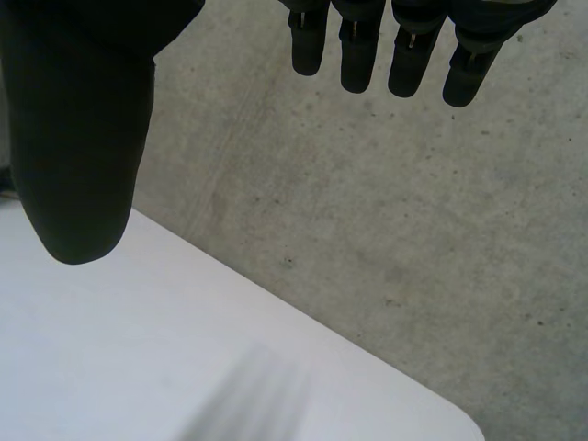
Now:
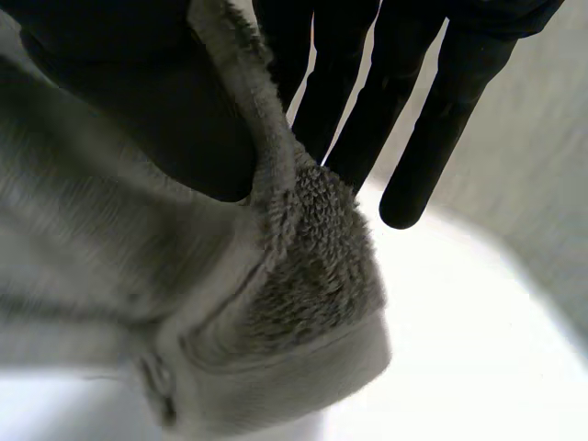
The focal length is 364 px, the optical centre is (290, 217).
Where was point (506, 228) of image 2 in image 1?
[477, 406]
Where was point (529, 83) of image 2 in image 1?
[485, 274]
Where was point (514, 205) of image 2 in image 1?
[482, 384]
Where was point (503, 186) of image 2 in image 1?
[469, 365]
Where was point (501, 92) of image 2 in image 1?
[461, 279]
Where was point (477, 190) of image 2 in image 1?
[445, 366]
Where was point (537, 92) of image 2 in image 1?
[492, 283]
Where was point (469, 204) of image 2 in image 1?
[439, 378]
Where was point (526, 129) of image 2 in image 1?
[487, 314]
